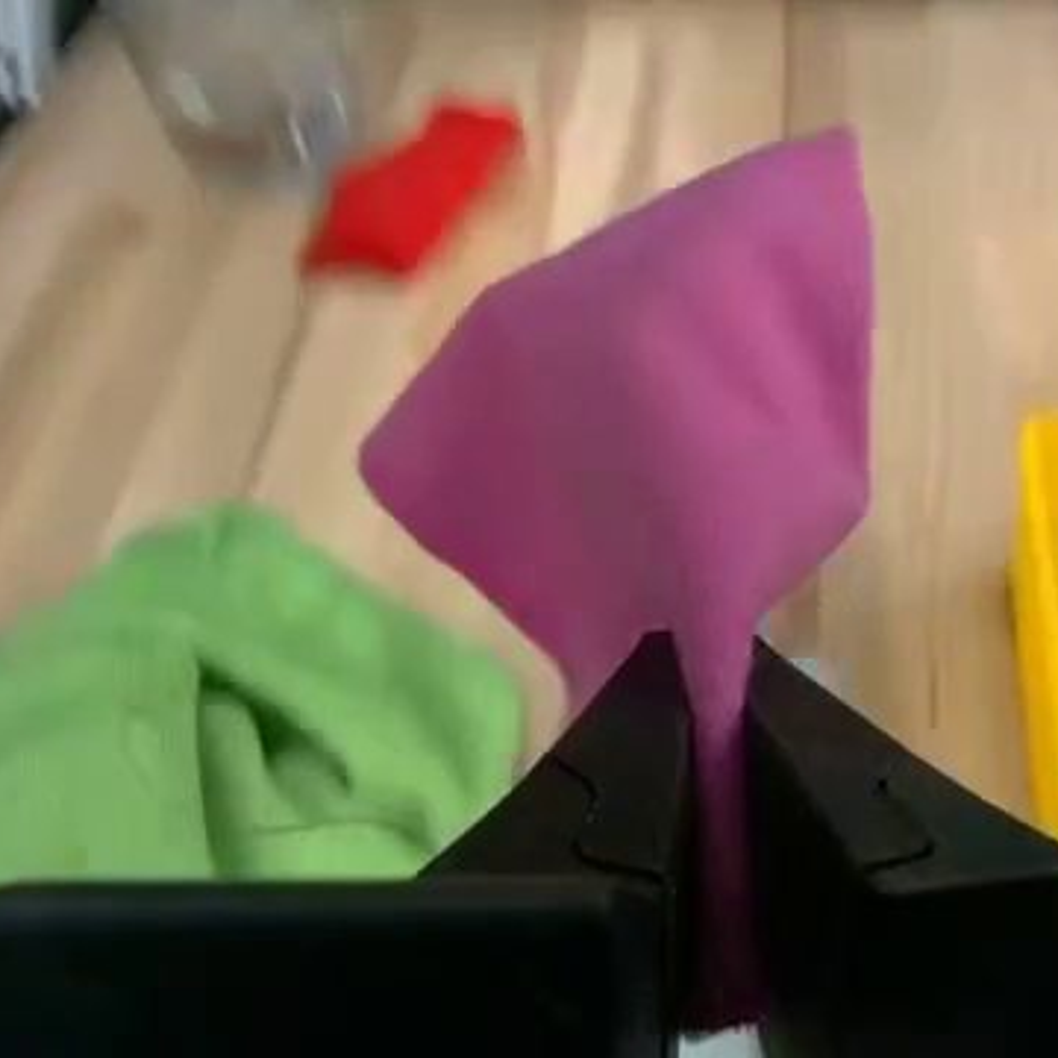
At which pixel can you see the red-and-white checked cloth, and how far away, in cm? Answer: no red-and-white checked cloth in view
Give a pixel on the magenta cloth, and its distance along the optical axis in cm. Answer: column 645, row 442, 10.8 centimeters
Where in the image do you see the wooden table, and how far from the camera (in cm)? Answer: column 924, row 204, 40.1 centimeters
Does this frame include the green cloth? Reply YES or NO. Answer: YES
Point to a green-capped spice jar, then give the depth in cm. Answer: not visible
